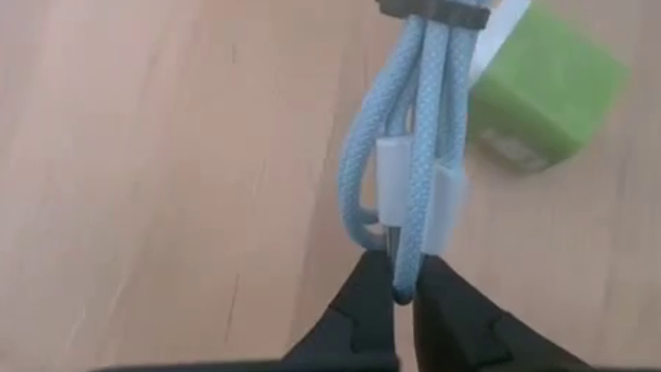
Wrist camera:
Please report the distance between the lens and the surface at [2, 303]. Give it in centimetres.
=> Approximately 13.9 centimetres.
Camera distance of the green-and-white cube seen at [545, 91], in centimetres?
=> It's 11.3 centimetres away.
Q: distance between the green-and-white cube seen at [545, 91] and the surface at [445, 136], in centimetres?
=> It comes to 4.1 centimetres.
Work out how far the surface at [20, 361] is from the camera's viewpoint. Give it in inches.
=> The depth is 5.4 inches.
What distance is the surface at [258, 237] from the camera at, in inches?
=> 5.6 inches.
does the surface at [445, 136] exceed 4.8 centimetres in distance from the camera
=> yes
